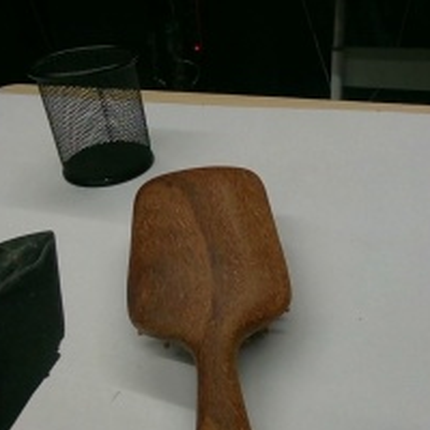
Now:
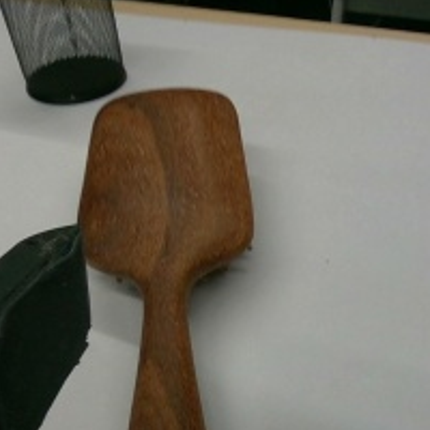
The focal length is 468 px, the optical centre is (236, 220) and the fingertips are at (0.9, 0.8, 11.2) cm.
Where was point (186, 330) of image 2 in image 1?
[238, 388]
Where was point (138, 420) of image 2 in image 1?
out of view
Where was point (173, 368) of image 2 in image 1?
[230, 424]
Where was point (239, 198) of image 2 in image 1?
[275, 263]
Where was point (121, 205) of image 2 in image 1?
[168, 274]
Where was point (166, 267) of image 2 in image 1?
[215, 329]
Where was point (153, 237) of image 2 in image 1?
[201, 302]
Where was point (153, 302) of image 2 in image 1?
[206, 362]
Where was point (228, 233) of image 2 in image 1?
[269, 295]
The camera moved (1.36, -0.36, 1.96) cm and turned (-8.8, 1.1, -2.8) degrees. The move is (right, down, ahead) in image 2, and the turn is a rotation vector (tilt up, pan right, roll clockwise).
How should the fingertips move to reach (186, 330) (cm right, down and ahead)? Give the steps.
In image 1: (238, 388)
Lens distortion: small
Corrected for the turn = (238, 388) rotated by (8.8, -1.1, 2.8) degrees = (223, 310)
Disparity in x = 223 − 186 = 37 px
Pixels from centre = 223 − 236 = -13 px
Depth = (focal length × move right − pixels from centre × move ahead) ÷ disparity = (468 × 1.36 − (-13) × 1.96) ÷ 37 = (636.48 − (-25.48)) ÷ 37 = 661.96 ÷ 37 = 17.9 cm
Right of the camera = (x − centre x) × depth ÷ focal length = (186 − 236) × 17.9 ÷ 468 = -1.9 cm
Down from the camera = (y − centre y) × depth ÷ focal length = (330 − 220) × 17.9 ÷ 468 = 4.2 cm
Offset = (right, down, depth) − fingertips = (-1.9, 4.2, 17.9) − (0.9, 0.8, 11.2) = (-2.8, 3.4, 6.7) cm
Between the fingers? no
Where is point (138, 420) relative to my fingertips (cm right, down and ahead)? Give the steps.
In image 1: out of view, so can't triangulate
Depth ≈ 15.1 cm
Right of the camera = (x − centre x) × depth ÷ focal length = (138 − 236) × 15.1 ÷ 468 = -3.2 cm
Down from the camera = (y − centre y) × depth ÷ focal length = (420 − 220) × 15.1 ÷ 468 = 6.5 cm
Offset = (right, down, depth) − fingertips = (-3.2, 6.5, 15.1) − (0.9, 0.8, 11.2) = (-4.1, 5.7, 3.9) cm
Between the fingers? no
